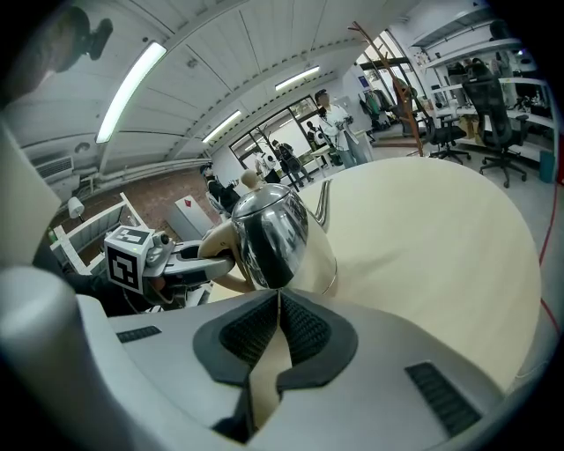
Input: I want to know how far pixel (290, 138) is from the camera.
Output: 4.37 m.
Input: Compute the depth of pixel (373, 123) in camera coordinates.
Output: 3.50 m.
Input: Let me know the depth of pixel (211, 110).
Output: 2.30 m.
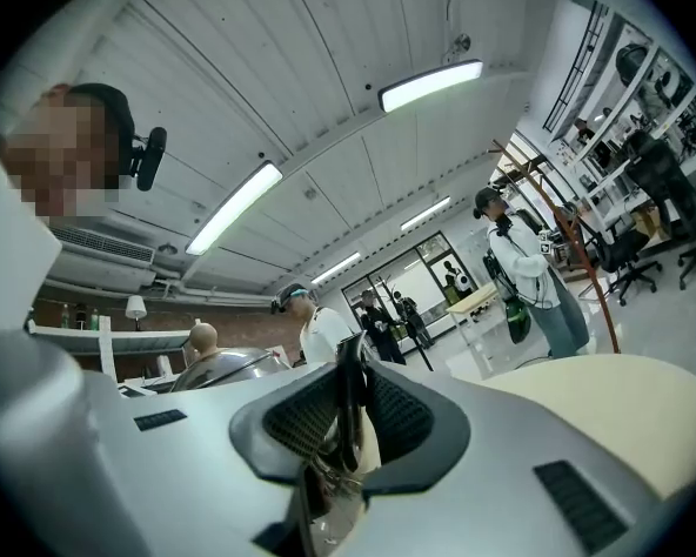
Input: I want to know how far pixel (236, 236) is from the camera.
Output: 2.16 m.
Input: Compute the depth of pixel (349, 314) in camera coordinates.
Output: 4.71 m.
Input: Let me know the depth of pixel (502, 180).
Output: 4.23 m.
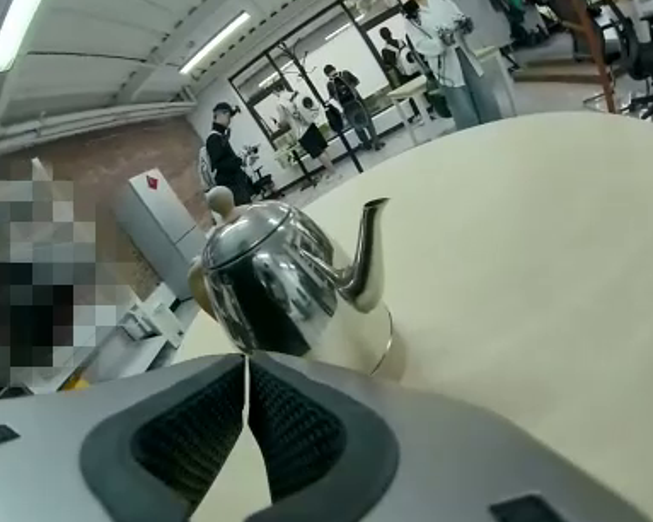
Input: I want to know how far pixel (253, 45) is from the camera.
Output: 3.61 m.
Input: Compute the depth of pixel (55, 94) in camera coordinates.
Output: 1.43 m.
Input: Let me know the depth of pixel (178, 323).
Output: 2.17 m.
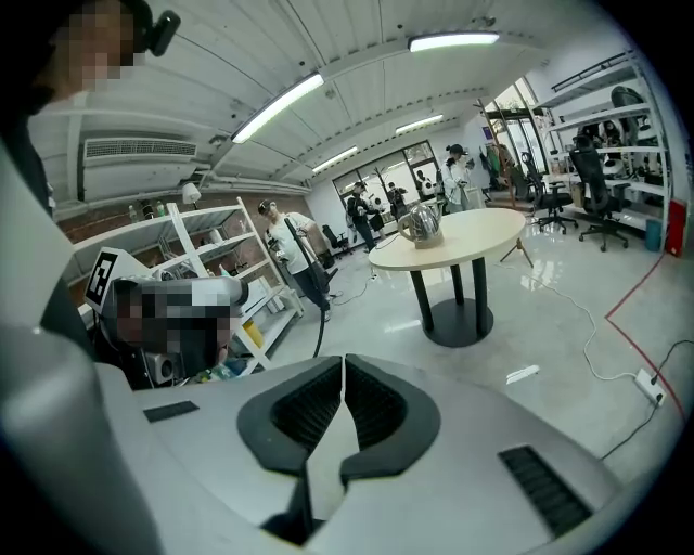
Input: I want to know how far the kettle at pixel (418, 224) is from the camera.
Output: 0.79 m.
Input: Compute the depth of pixel (316, 125) in camera coordinates.
Output: 2.39 m.
Input: Let me know the depth of pixel (261, 314).
Output: 2.58 m.
